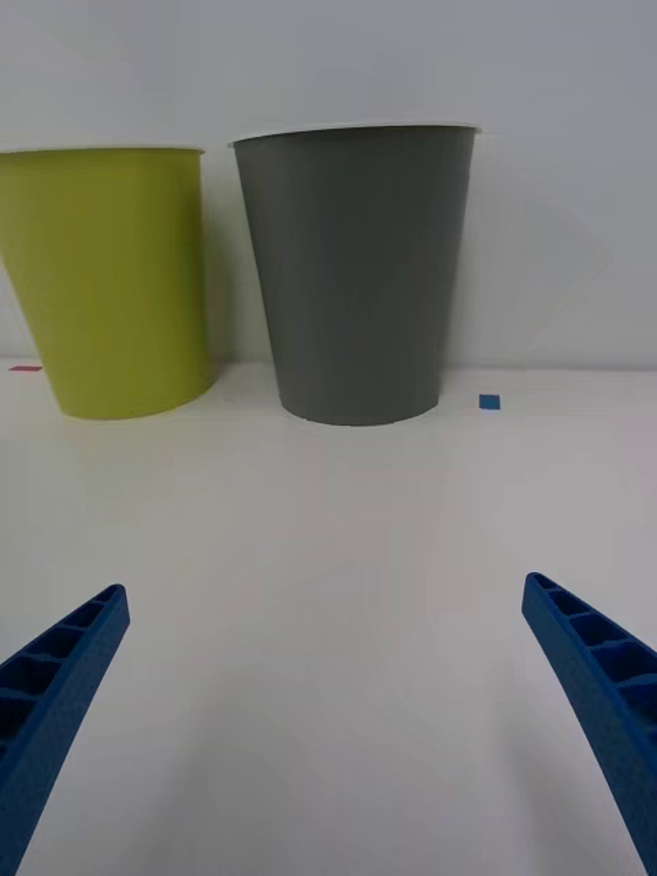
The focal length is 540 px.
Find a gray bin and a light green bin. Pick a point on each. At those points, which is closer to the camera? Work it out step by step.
Gray bin: at (356, 274), depth: about 40.3 cm
Light green bin: at (117, 274), depth: about 45.0 cm
Depths: 40.3 < 45.0
Closer: gray bin
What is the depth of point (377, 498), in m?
0.357
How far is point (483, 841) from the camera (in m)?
0.170
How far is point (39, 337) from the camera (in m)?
0.487
